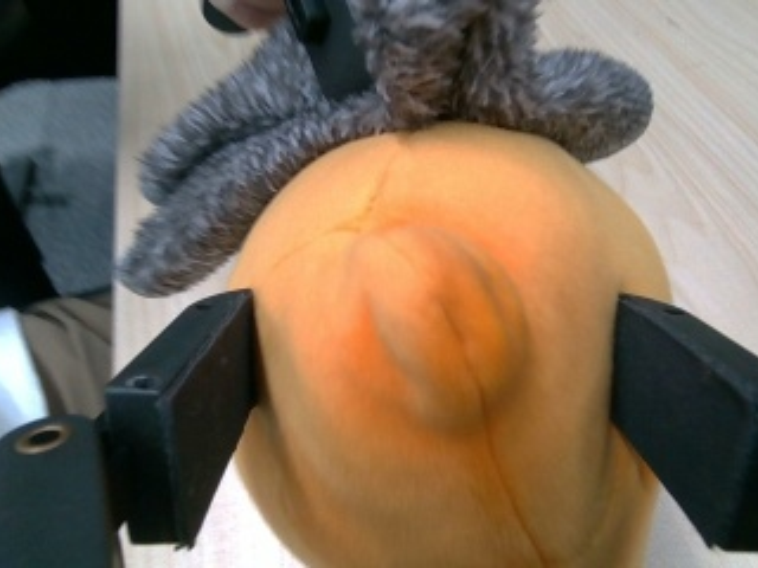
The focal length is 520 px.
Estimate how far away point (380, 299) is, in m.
0.074
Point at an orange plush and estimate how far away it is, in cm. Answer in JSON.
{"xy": [444, 254], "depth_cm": 7.4}
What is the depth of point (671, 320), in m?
0.080
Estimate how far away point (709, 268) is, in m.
0.216
